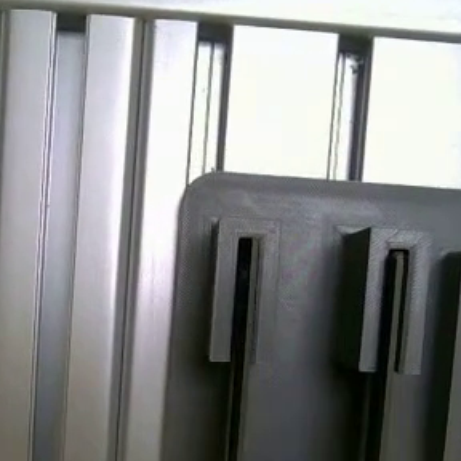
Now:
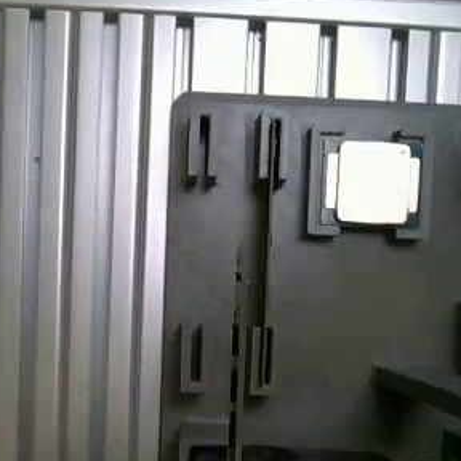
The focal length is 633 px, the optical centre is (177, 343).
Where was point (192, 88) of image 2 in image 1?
[225, 162]
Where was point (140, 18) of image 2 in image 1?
[127, 24]
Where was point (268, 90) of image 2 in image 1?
[371, 169]
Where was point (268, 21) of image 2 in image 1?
[377, 36]
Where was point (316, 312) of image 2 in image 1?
out of view
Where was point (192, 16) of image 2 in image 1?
[231, 23]
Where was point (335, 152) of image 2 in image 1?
out of view
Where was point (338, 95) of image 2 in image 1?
out of view
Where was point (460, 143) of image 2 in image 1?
out of view
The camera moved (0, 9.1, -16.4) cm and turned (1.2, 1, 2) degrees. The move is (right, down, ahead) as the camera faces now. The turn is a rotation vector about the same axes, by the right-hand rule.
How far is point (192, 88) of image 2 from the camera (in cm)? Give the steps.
Match in image 1: (225, 162)
Lens distortion: small
Corrected for the turn = (225, 162) rotated by (-1.2, -1, -2) degrees = (208, 175)
Shift in y = 175 - 88 = 87 px
Pixels from centre = 175 - 343 = -168 px
Depth = (focal length * move down - pixels from centre * move ahead) / shift = (633 * 9.1 - (-168) * (-16.4)) / 87 = (5760.3 - 2755.2) / 87 = 3005.1 / 87 = 34.5 cm
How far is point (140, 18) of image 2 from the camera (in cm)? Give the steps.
Match in image 1: (127, 24)
Lens distortion: small
Corrected for the turn = (127, 24) rotated by (-1.2, -1, -2) degrees = (106, 42)
Shift in x = 106 - 140 = -34 px
Pixels from centre = 106 - 177 = -71 px
Depth = (focal length * move right - pixels from centre * move ahead) / shift = (633 * 0 - (-71) * (-16.4)) / (-34) = (0 - 1164.4) / (-34) = -1164.4 / (-34) = 34.2 cm
